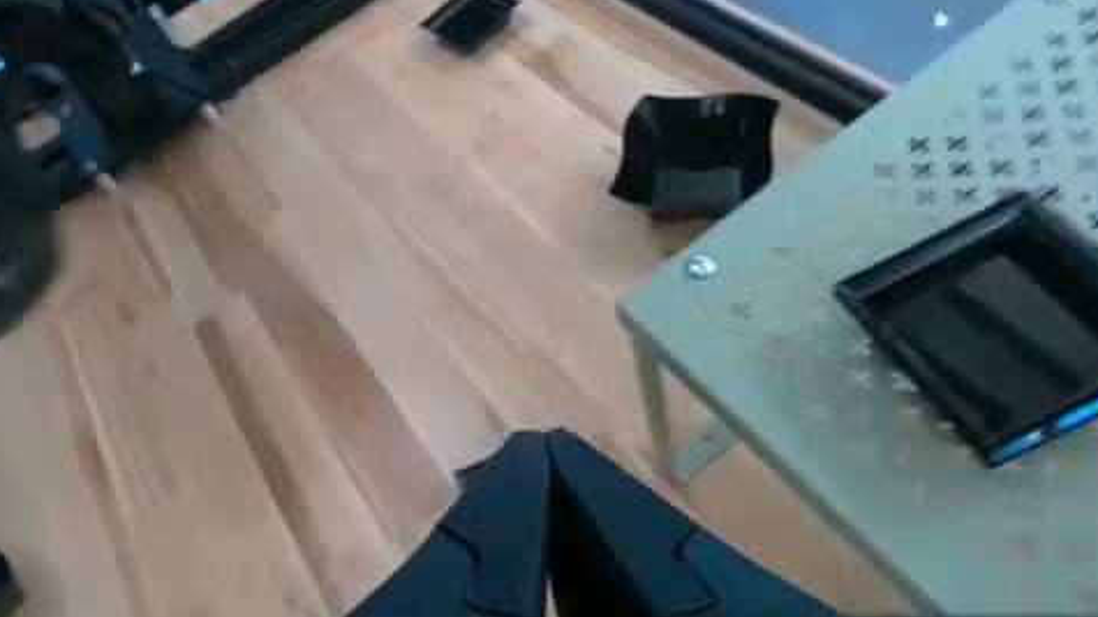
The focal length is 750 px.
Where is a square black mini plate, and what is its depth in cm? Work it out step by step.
Location: (1025, 331)
Endpoints: (971, 218), (1076, 426)
Size in the image = √((1076 - 971)² + (426 - 218)²) = 233 px
Actual size ≈ 6.4 cm
Depth = focal length · actual size / size in the image = 750 · 6.4 / 233 = 20.6 cm
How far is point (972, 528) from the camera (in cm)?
18.8
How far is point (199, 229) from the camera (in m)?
0.577
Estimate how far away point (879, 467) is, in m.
0.202
